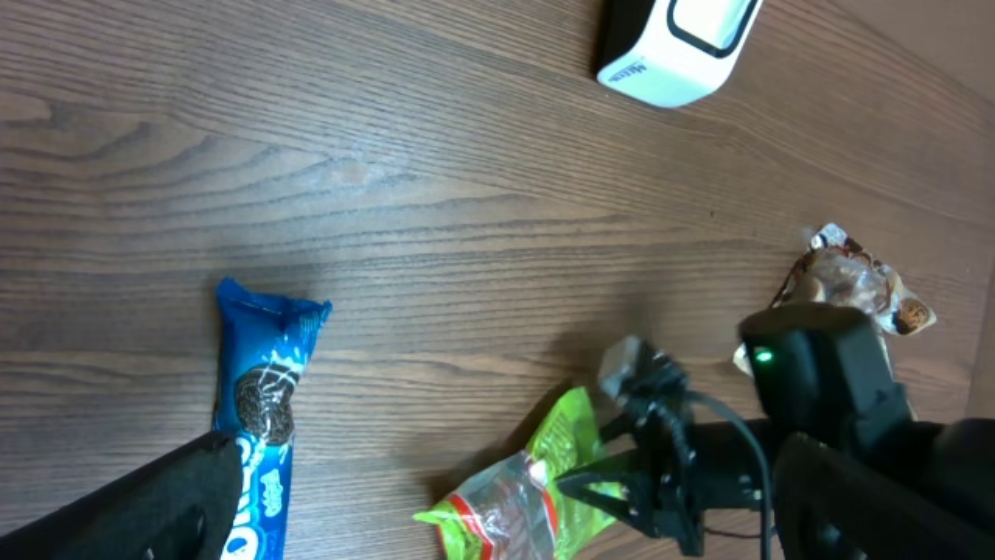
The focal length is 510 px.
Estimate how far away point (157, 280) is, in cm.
27.0
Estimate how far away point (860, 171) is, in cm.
58.2
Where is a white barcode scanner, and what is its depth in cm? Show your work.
Location: (672, 39)
Endpoints: (600, 53), (739, 53)
Size in pixels = 739 − 600 = 139 px
Physical size ≈ 10.0 cm
Distance from the camera = focal length × physical size ÷ size in pixels = 510 × 10.0 ÷ 139 = 36.7 cm
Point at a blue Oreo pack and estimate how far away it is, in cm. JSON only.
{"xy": [274, 324], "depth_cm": 27.3}
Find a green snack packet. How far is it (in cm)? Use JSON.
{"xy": [506, 518], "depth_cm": 36.4}
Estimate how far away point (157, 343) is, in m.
0.274
